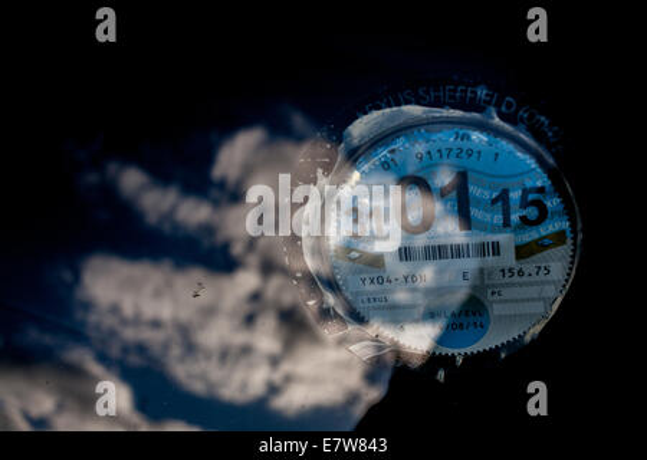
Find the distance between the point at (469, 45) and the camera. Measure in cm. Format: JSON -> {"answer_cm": 18.5}
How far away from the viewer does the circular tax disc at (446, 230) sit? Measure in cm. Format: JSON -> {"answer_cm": 17.9}
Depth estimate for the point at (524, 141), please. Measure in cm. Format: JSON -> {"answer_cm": 18.0}
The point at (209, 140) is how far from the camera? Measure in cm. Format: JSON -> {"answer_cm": 18.8}
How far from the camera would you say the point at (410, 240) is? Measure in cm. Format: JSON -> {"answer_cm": 17.9}
